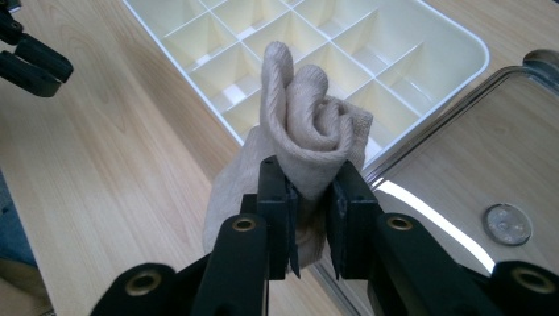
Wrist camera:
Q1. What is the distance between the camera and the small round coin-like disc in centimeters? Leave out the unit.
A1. 24.0

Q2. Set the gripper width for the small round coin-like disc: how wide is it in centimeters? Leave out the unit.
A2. 3.8

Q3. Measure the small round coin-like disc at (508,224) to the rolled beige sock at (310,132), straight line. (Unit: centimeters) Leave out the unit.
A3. 25.3

